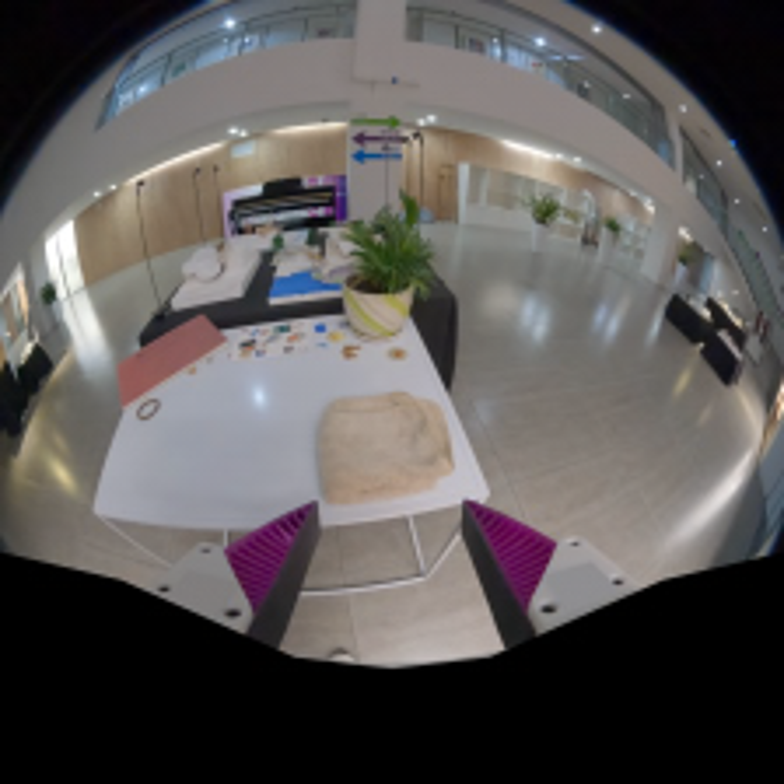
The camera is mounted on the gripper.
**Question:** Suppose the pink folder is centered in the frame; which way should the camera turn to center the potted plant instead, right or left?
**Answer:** right

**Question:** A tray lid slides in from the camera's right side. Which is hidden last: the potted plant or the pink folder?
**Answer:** the pink folder

